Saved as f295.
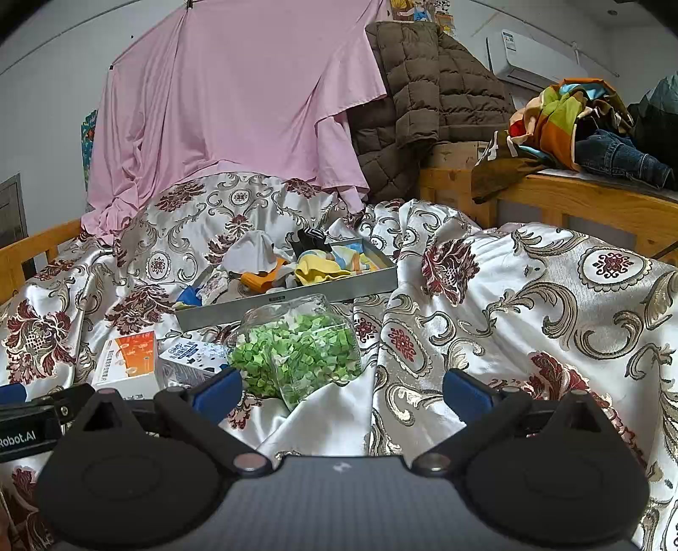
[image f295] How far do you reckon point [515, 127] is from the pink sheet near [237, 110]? 1017 mm
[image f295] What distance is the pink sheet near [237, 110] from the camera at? 1037 mm
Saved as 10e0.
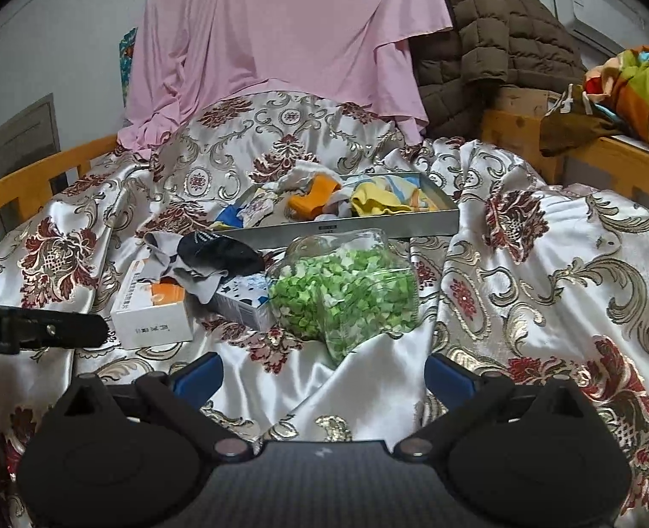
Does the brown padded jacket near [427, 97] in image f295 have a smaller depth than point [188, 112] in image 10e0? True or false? true
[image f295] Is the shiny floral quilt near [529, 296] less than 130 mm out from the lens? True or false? false
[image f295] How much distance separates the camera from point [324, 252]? 506 mm
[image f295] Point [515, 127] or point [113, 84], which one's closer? point [515, 127]
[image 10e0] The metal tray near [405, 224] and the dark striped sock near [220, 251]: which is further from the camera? the metal tray
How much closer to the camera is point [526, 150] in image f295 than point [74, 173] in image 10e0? 223 mm
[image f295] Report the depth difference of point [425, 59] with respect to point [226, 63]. -274 mm
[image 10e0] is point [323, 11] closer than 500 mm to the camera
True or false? false
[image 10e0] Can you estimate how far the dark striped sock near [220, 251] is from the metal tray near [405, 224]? 239 mm
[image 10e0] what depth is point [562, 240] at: 288 mm
